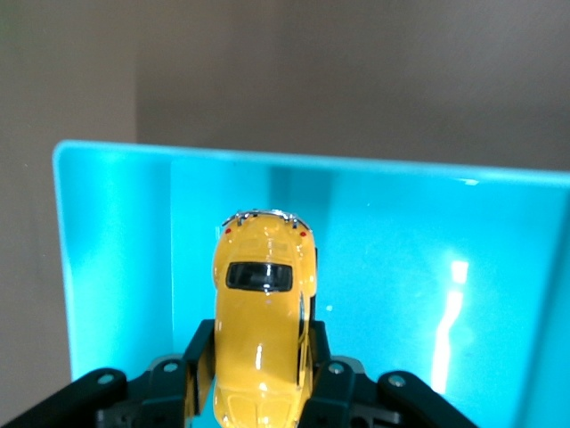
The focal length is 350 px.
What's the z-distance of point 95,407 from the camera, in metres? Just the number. 0.098
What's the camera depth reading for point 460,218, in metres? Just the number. 0.233
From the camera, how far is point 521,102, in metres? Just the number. 0.211
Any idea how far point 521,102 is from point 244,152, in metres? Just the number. 0.192
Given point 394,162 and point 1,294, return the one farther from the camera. point 1,294
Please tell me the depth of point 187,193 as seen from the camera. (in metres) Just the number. 0.301
